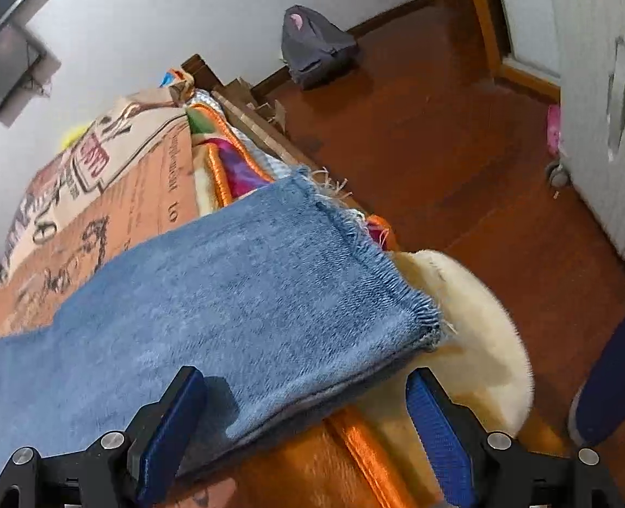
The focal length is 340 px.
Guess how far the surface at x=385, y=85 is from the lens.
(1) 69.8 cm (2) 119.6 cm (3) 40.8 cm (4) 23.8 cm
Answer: (2) 119.6 cm
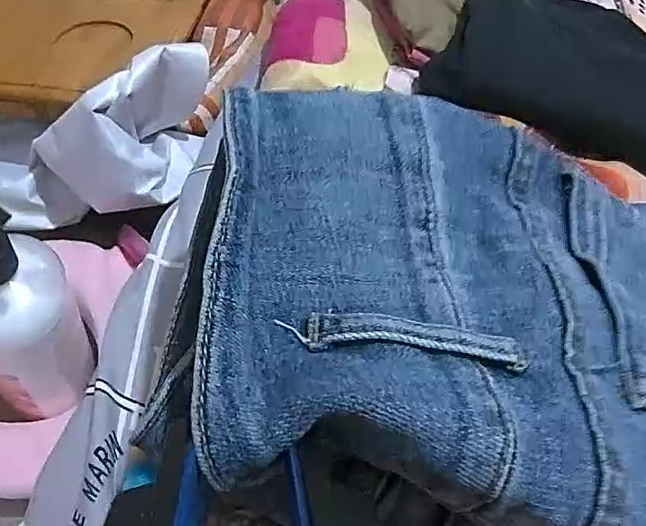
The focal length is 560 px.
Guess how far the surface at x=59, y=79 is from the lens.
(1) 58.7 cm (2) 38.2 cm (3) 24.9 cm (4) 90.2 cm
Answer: (2) 38.2 cm
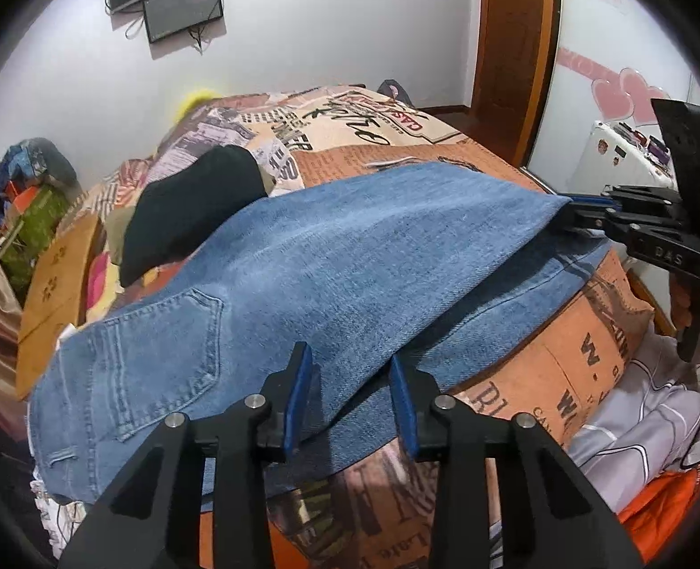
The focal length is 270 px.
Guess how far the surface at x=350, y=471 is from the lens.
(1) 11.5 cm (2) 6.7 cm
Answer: (1) 11.5 cm
